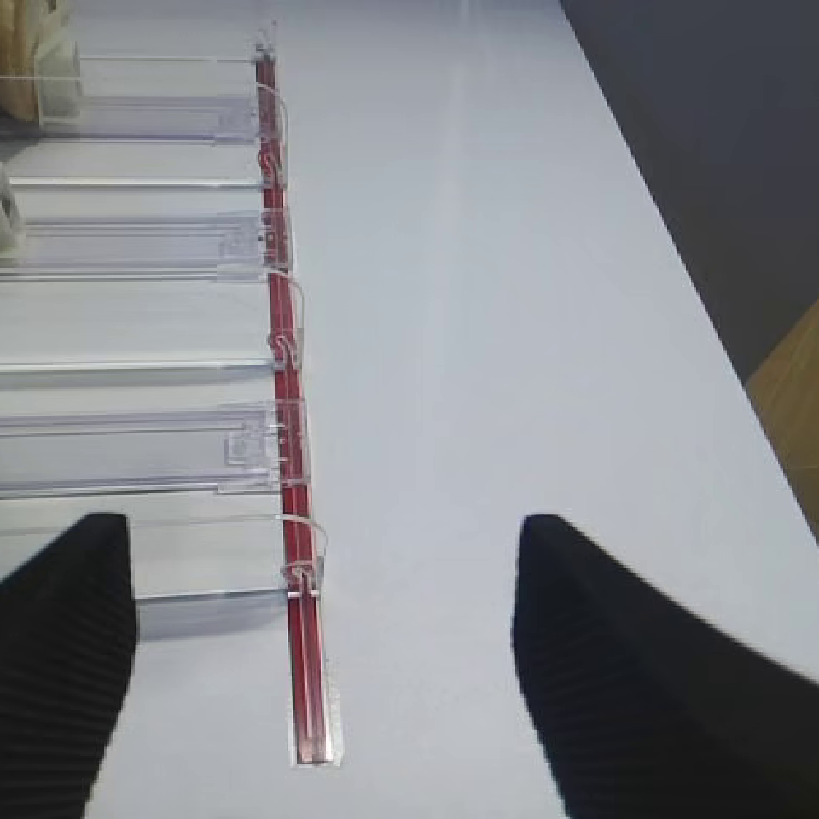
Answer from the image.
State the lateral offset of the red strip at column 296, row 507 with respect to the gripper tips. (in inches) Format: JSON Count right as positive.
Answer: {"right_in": -0.5}
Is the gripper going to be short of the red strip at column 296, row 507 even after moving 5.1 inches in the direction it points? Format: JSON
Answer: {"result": true}
